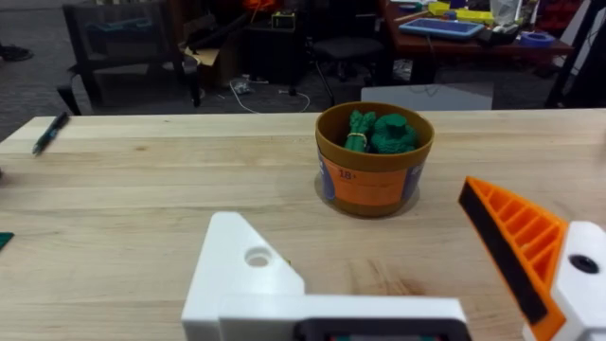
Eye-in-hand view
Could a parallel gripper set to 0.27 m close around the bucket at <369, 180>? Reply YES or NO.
YES.

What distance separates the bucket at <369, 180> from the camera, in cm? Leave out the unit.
38.2

